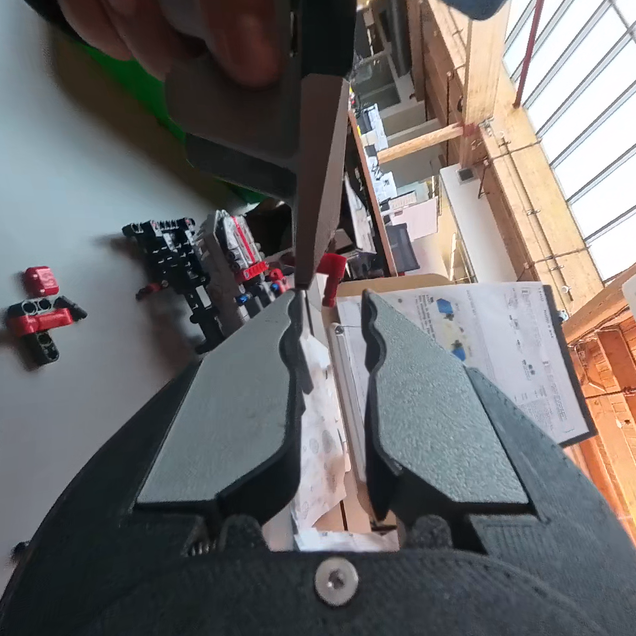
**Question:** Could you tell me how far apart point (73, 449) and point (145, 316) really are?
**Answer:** 101 mm

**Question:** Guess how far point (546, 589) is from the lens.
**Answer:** 47 mm

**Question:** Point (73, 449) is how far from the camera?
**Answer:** 188 mm

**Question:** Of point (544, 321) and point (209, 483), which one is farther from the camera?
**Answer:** Point (544, 321)

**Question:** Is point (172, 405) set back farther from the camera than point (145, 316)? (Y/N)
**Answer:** N

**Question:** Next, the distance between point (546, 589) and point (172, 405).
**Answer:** 75 mm

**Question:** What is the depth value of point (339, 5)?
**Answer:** 110 mm

